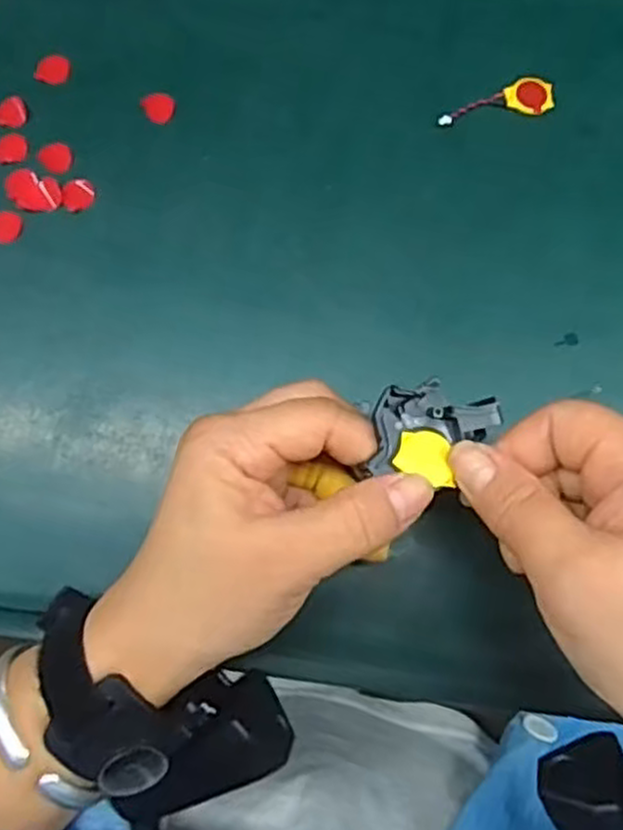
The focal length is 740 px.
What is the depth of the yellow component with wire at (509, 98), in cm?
37.6
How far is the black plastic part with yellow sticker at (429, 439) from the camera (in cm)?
26.9
